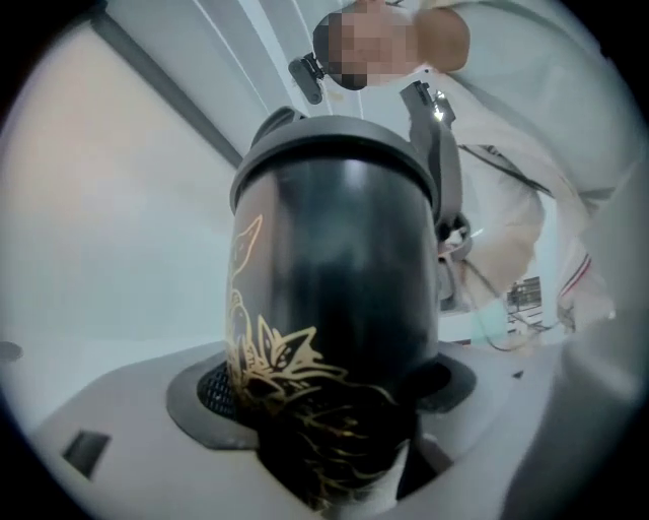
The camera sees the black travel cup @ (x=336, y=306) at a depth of 7 centimeters.
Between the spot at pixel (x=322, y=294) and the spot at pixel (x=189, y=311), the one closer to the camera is the spot at pixel (x=322, y=294).
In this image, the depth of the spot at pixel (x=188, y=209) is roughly 61 centimeters.
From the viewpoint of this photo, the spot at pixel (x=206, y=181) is 72 centimeters away.
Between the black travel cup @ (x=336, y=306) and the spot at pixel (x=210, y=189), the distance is 109 centimeters.
